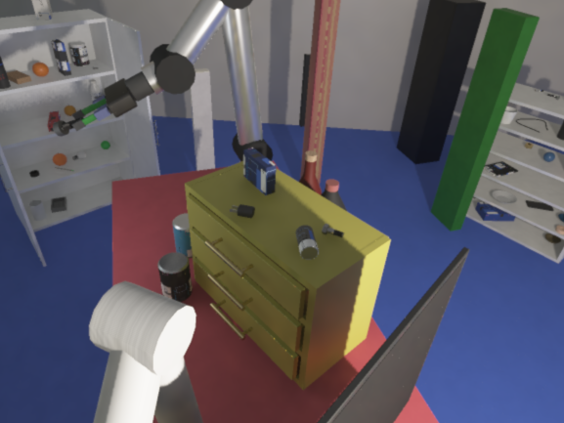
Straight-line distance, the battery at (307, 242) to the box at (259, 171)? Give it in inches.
9.2 inches.
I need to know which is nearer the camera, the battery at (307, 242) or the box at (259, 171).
The battery.
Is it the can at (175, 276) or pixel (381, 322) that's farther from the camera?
Pixel (381, 322).
